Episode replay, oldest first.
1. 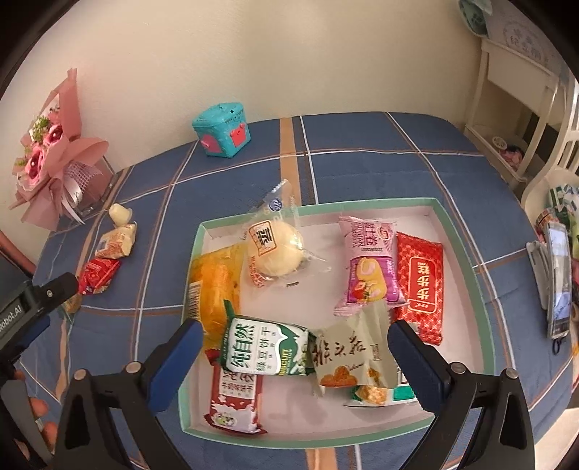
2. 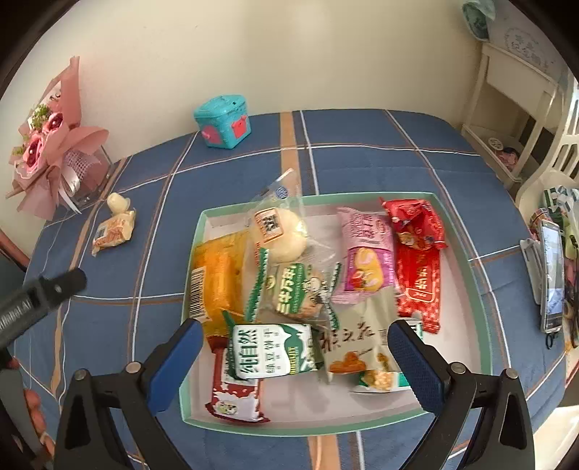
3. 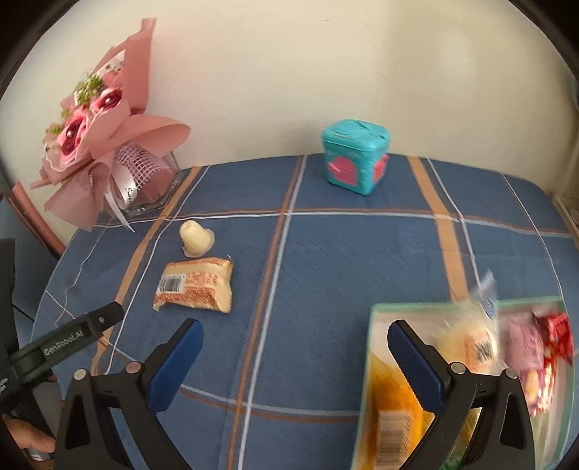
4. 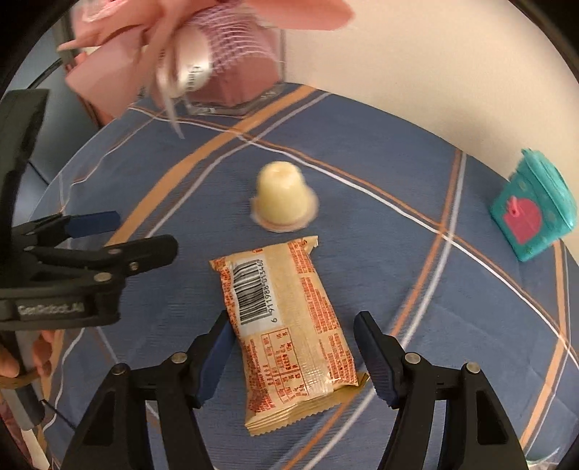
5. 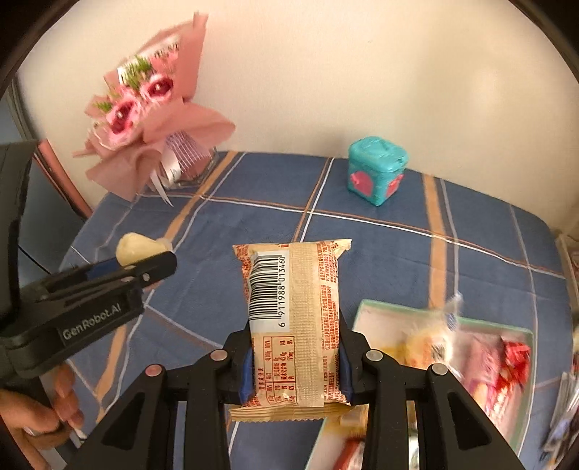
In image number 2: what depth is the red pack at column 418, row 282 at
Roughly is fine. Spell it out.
Eight inches.
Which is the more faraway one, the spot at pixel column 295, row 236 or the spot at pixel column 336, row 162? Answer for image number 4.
The spot at pixel column 336, row 162.
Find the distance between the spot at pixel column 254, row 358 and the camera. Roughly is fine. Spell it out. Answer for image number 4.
Three inches.
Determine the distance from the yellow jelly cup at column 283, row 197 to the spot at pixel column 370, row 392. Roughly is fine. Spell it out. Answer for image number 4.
Five inches.
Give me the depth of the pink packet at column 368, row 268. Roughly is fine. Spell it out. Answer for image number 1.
Seven inches.
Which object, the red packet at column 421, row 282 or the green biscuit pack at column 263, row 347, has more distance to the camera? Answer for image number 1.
The red packet.
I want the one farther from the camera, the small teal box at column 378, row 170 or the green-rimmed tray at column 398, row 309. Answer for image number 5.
The small teal box.
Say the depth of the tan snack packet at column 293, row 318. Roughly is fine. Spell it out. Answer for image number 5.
Four inches.
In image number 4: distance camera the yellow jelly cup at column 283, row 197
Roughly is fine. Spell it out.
Five inches.
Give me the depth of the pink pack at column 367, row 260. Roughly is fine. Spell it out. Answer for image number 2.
Seven inches.
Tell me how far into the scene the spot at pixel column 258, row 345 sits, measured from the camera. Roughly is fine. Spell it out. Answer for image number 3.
Eight inches.
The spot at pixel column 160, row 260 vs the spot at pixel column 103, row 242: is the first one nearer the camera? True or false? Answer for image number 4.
True.
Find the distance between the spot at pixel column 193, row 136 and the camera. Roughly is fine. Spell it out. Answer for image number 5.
Eleven inches.
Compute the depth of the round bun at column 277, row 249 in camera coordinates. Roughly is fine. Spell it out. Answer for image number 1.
Eight inches.
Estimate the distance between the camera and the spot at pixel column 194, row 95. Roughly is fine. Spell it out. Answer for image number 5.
Fourteen inches.
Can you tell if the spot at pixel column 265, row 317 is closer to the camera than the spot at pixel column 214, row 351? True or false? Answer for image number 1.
False.
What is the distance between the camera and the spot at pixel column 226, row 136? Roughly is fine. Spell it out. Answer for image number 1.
Thirteen inches.
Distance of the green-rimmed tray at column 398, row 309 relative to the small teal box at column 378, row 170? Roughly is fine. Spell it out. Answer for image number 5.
Seven inches.
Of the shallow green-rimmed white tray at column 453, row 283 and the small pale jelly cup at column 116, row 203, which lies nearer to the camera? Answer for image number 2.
The shallow green-rimmed white tray.
